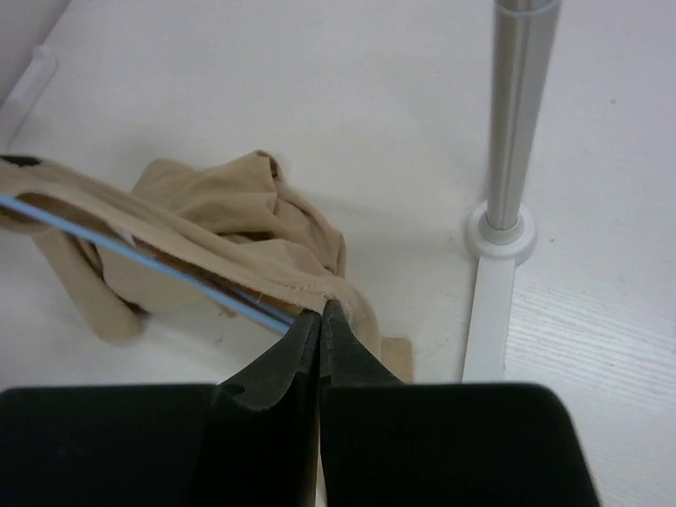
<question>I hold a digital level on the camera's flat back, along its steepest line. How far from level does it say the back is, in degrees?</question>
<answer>Approximately 24 deg</answer>
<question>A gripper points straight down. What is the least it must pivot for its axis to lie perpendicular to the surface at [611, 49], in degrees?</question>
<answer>Approximately 0 deg</answer>
